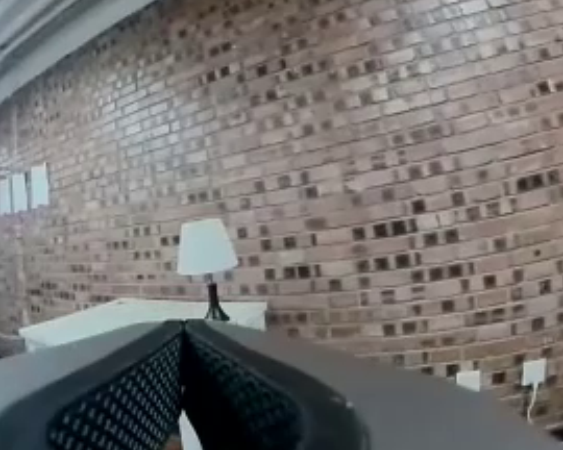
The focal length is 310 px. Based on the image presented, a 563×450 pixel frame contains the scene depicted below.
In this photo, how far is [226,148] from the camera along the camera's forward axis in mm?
1313

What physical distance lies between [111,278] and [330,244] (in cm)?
113.8

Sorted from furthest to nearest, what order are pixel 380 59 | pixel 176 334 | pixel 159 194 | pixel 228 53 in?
pixel 159 194
pixel 228 53
pixel 380 59
pixel 176 334

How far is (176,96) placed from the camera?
4.457ft

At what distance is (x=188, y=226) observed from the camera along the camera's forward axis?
1042 millimetres

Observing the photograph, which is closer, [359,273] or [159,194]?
[359,273]

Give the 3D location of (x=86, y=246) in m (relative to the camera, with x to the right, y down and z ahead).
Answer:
(-1.088, 0.161, 1.575)

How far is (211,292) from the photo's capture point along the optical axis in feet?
3.61

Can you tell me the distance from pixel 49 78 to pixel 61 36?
1.048 ft

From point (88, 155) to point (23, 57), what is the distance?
1281mm

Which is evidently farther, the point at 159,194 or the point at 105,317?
the point at 159,194

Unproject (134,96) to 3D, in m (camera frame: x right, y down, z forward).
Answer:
(-0.745, -0.667, 1.421)

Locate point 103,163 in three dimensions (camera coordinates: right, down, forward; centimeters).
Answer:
(-96.2, -32.0, 150.5)

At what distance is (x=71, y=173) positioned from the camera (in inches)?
62.24

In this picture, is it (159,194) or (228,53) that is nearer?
(228,53)

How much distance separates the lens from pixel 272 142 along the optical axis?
1.26 m

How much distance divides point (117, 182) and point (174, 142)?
411 millimetres

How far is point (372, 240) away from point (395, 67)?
0.64 meters

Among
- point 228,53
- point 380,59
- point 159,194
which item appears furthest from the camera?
point 159,194

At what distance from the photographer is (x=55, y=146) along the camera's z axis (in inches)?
63.64

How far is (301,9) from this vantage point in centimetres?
117.4

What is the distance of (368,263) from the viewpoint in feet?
3.96

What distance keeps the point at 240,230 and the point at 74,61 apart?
61.63 inches
